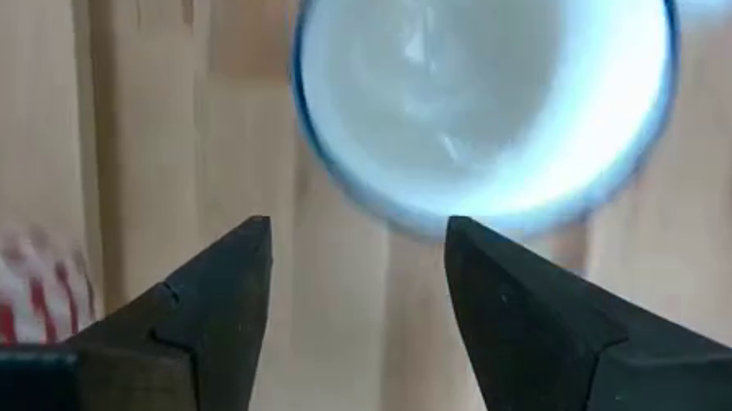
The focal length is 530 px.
To reach the white mug located at 442,72, the hand has to go right.
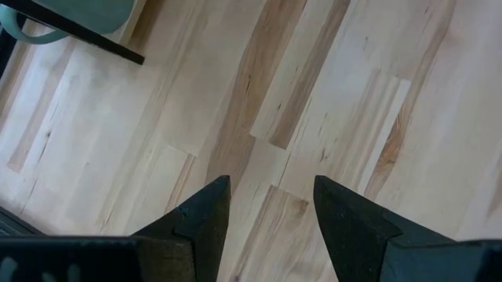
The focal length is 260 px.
To reach the teal green mug located at 102,15, the hand has to go left.
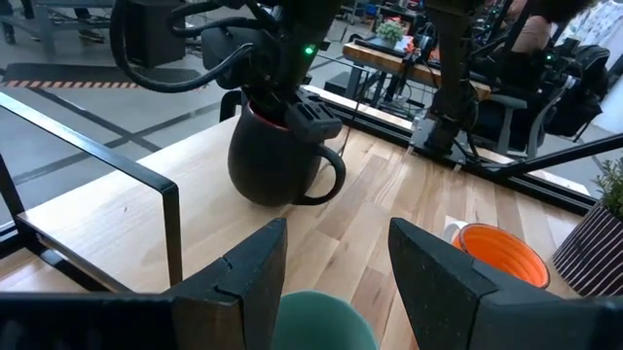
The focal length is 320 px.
To reach the dark mug located at 274,160, the hand has to go left.
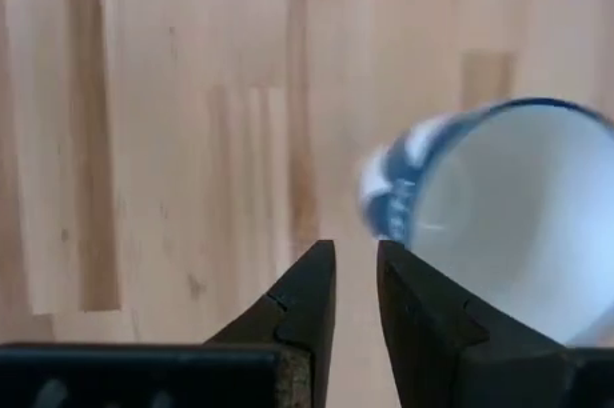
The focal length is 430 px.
To reach the blue-patterned mug located at 563,246, the hand has to go right.
